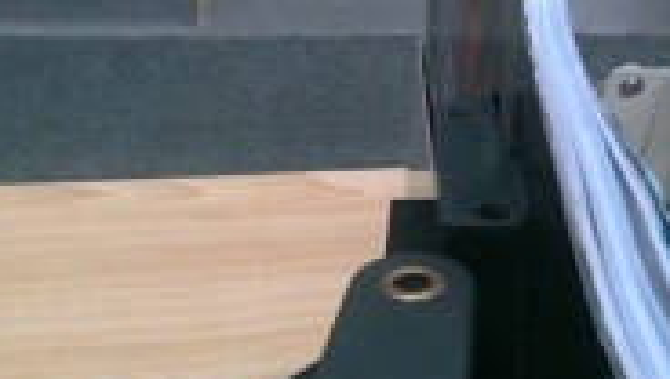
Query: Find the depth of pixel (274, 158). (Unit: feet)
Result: around 4.4 feet
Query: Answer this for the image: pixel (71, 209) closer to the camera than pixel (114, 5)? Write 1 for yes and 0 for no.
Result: 1
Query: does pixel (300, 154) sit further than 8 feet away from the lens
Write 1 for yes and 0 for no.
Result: 0
